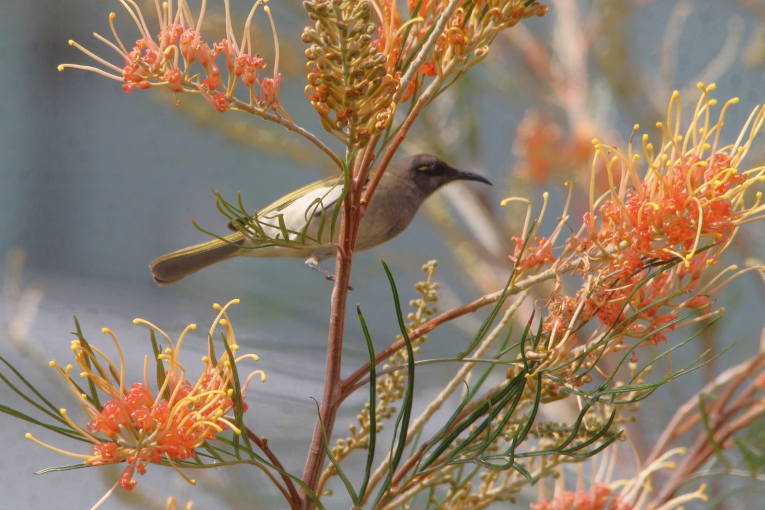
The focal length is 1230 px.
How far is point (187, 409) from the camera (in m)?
0.48
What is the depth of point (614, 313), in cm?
48.5
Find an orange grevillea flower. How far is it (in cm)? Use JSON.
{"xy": [155, 405], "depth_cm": 46.7}
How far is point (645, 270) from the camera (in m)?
0.49
